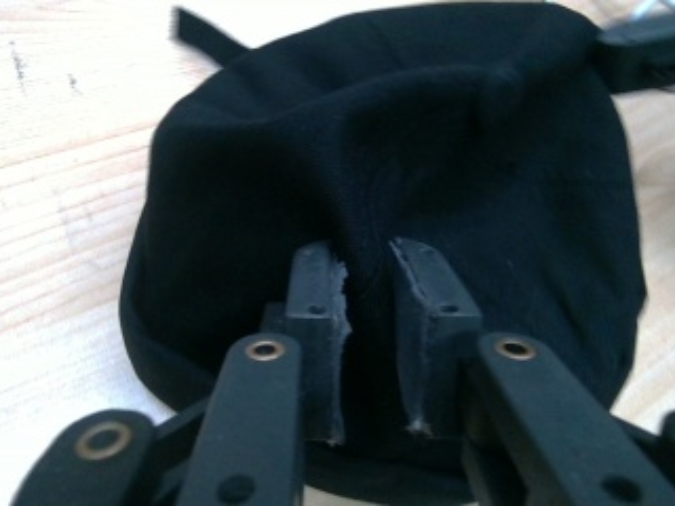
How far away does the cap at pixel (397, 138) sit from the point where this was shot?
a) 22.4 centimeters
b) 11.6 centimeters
b
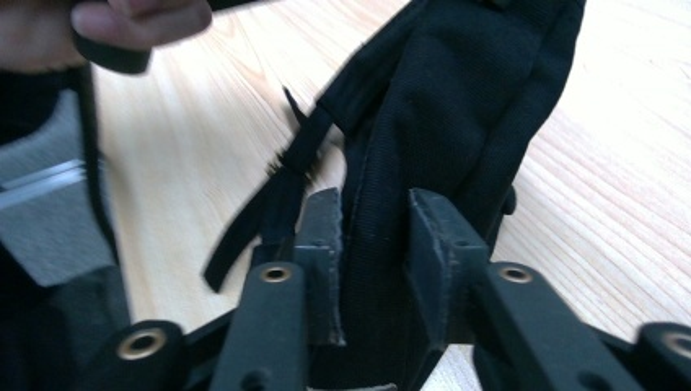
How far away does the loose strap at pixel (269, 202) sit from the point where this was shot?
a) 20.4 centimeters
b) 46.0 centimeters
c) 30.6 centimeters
a
